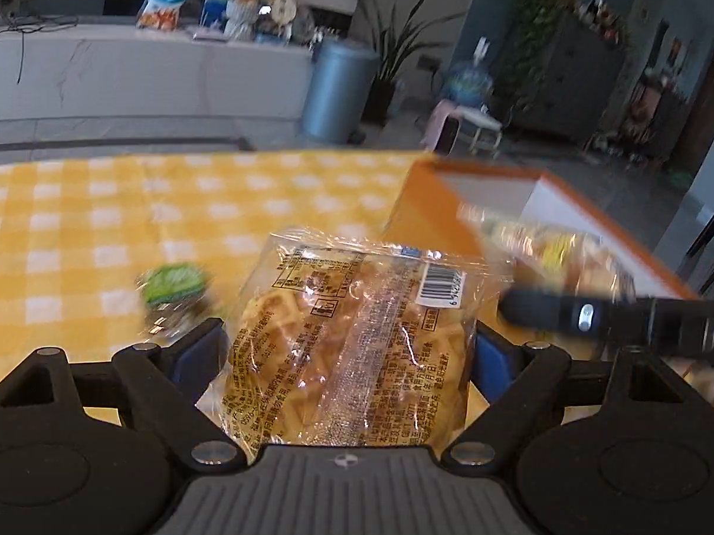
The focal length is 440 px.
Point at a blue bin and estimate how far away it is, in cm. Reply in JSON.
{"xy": [336, 91], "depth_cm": 172.9}
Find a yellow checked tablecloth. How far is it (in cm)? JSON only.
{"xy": [18, 239], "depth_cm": 31.7}
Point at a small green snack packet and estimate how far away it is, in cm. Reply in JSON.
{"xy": [172, 291], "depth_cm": 29.0}
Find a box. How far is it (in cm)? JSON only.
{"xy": [432, 210], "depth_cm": 36.9}
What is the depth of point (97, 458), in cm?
5.3
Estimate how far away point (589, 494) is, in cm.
4.8
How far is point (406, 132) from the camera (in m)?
2.244
